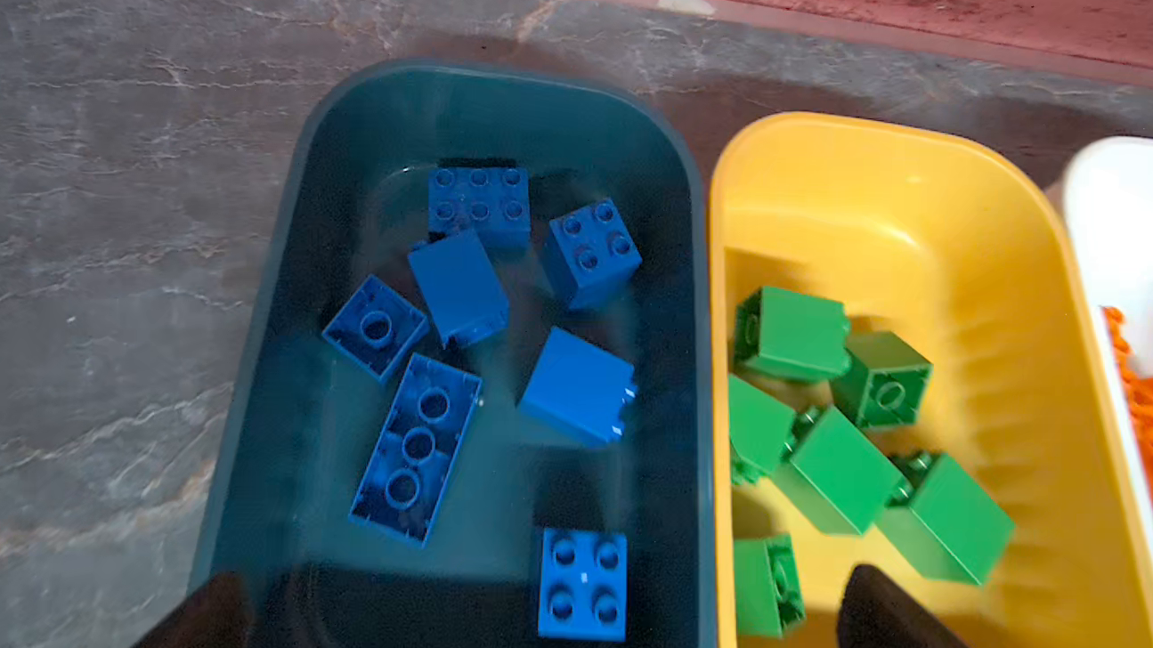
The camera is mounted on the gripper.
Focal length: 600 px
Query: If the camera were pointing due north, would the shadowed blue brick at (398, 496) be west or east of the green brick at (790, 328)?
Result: West.
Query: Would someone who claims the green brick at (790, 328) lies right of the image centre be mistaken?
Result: No.
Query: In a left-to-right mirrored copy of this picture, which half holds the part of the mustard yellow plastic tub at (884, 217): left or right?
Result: Left.
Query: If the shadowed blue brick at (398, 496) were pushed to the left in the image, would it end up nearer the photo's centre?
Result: No.
